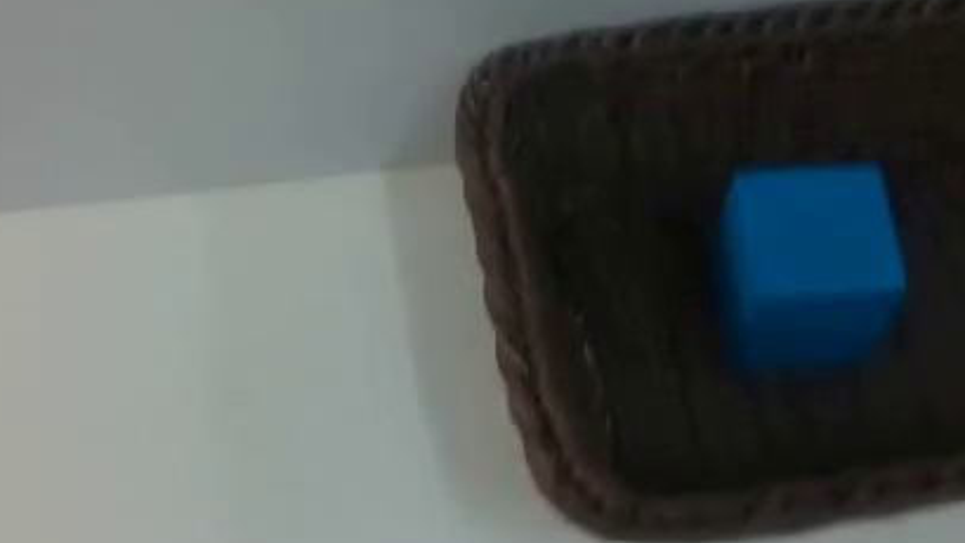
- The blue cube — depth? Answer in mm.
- Approximately 461 mm
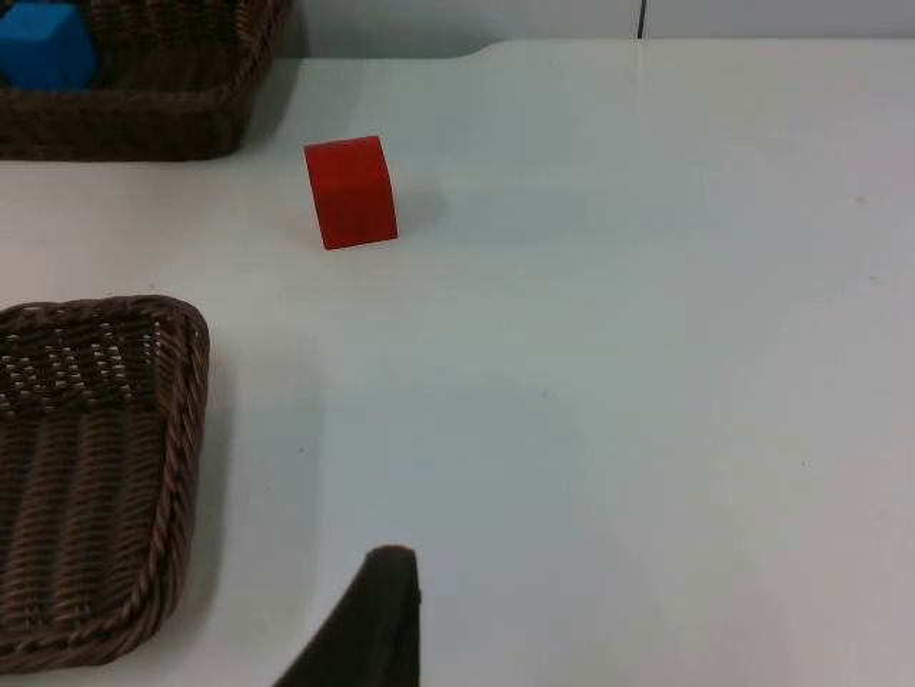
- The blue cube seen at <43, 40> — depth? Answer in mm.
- Approximately 617 mm
